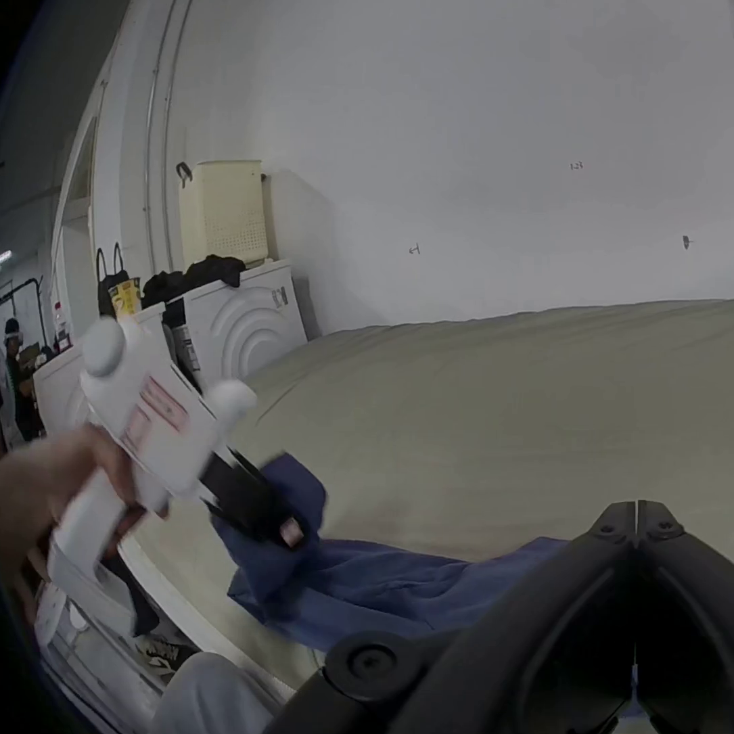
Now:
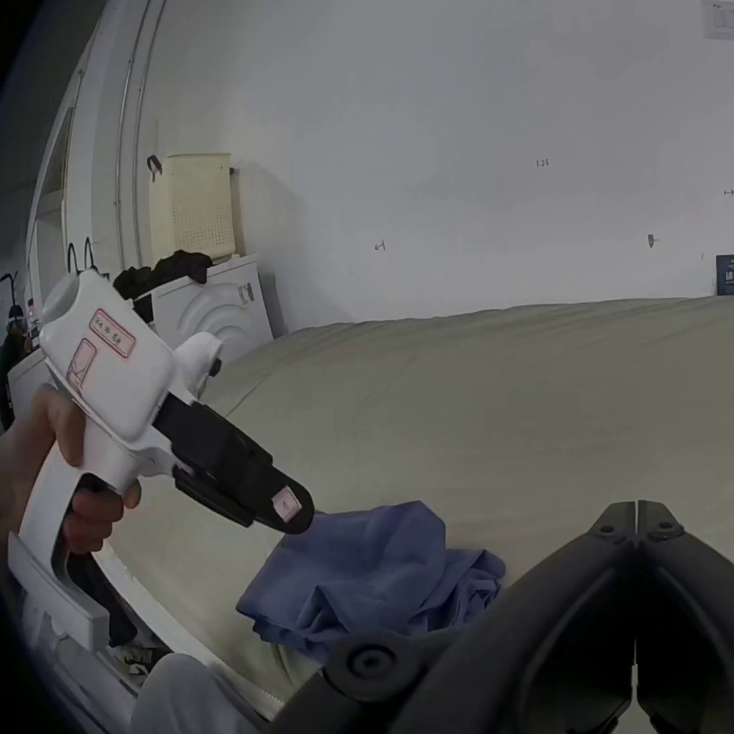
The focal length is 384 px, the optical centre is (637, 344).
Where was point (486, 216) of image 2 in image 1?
[519, 220]
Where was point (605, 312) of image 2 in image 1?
[640, 314]
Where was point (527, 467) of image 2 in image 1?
[568, 468]
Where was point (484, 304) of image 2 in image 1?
[518, 307]
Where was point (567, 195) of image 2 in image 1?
[601, 198]
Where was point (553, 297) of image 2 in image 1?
[587, 299]
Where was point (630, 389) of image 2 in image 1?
[669, 391]
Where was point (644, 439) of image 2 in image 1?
[685, 441]
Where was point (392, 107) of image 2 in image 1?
[423, 113]
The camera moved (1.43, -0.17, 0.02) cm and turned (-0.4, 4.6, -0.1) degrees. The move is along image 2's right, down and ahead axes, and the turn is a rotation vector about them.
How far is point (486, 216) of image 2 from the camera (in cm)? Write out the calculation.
Same point in image 1: (519, 220)
Lens distortion: too large to triangulate
Depth ≈ 118.3 cm
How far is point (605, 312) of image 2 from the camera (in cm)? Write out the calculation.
Same point in image 1: (640, 314)
Lens distortion: small
Without the rotation = (640, 314) rotated by (0.4, -4.6, 0.1) degrees = (609, 311)
Shift in x = 609 − 605 = 4 px, too small to triangulate
Depth ≈ 106.3 cm
